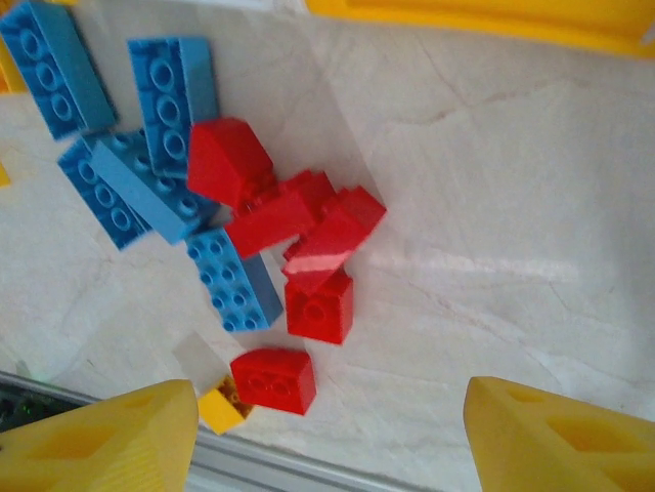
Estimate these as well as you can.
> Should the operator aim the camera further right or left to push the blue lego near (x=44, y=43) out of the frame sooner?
right
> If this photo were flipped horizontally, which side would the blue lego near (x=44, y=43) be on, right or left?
right
